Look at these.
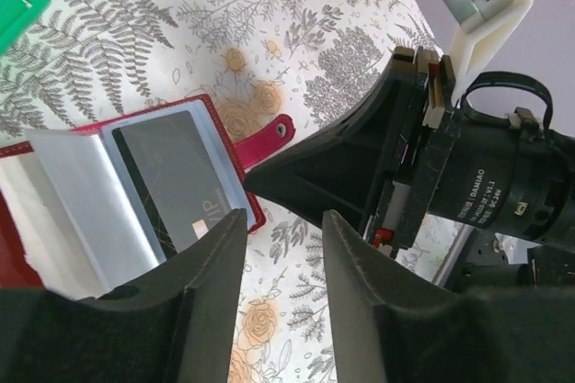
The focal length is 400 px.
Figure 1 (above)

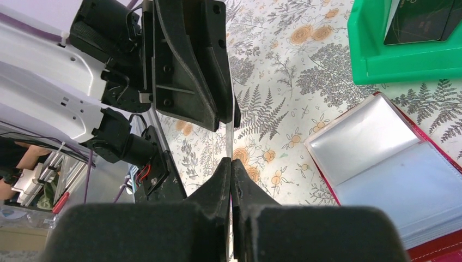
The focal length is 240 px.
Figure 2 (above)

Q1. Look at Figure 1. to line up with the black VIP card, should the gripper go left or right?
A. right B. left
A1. B.

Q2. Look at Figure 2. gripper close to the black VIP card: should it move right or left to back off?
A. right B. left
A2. B.

